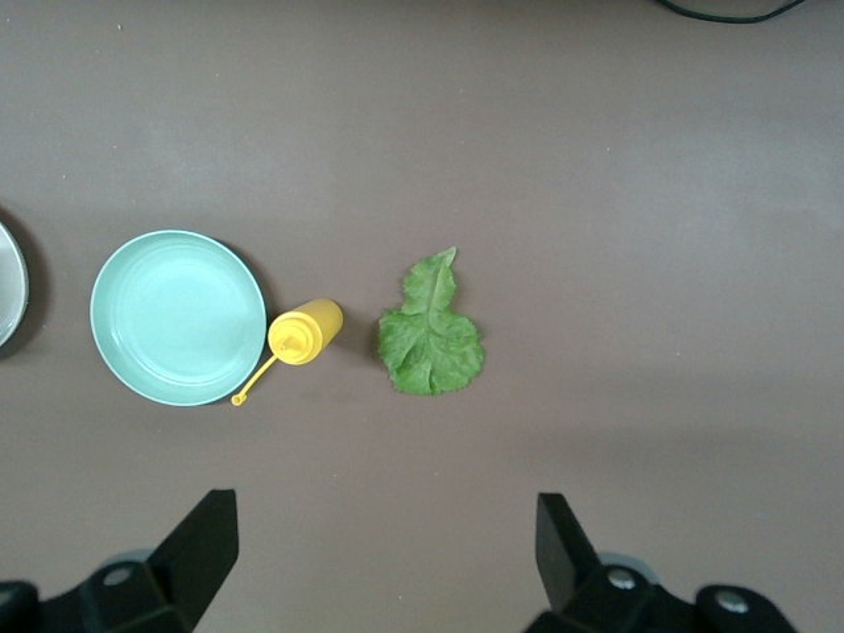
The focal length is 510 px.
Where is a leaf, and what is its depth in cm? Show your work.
Location: (429, 348)
Endpoints: (410, 273), (442, 391)
Size in the image = √((442 − 410)² + (391 − 273)²) = 122 px
True size ≈ 14.1 cm
Distance from the camera = focal length × true size ÷ size in the image = 510 × 14.1 ÷ 122 = 58.9 cm
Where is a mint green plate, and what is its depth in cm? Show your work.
Location: (177, 303)
Endpoints: (91, 318), (265, 318)
Size in the image = 265 − 91 = 174 px
True size ≈ 19.8 cm
Distance from the camera = focal length × true size ÷ size in the image = 510 × 19.8 ÷ 174 = 58.0 cm
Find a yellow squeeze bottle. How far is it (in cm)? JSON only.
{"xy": [303, 330], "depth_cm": 43.7}
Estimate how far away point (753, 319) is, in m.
0.58
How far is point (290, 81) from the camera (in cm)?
55.1
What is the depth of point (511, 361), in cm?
59.1
